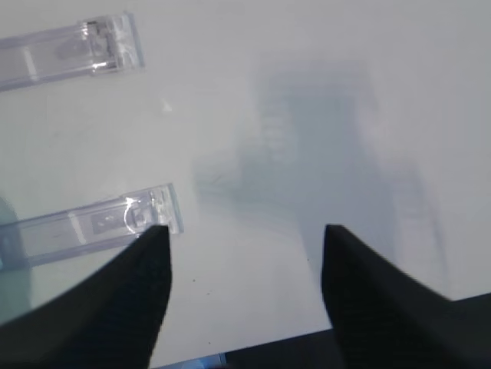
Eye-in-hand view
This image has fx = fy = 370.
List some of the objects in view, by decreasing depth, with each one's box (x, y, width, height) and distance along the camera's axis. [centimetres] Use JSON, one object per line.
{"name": "clear plastic tube", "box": [0, 184, 183, 87], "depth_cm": 27.0}
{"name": "clear plastic tube", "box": [0, 13, 143, 78], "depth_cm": 26.4}

